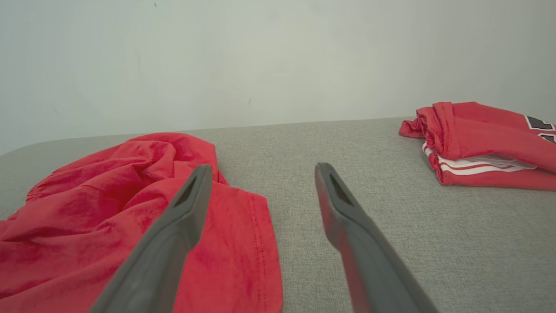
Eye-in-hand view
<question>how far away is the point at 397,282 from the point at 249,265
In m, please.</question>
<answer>0.164</answer>
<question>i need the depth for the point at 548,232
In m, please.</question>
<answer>0.221</answer>
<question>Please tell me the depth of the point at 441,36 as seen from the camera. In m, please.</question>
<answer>0.568</answer>
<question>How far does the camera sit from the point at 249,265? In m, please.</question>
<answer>0.205</answer>
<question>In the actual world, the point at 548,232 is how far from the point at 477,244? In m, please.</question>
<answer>0.072</answer>
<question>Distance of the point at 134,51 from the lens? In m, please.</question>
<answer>0.632</answer>
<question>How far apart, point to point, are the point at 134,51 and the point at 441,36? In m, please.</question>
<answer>0.716</answer>
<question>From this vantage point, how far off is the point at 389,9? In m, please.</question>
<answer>0.555</answer>
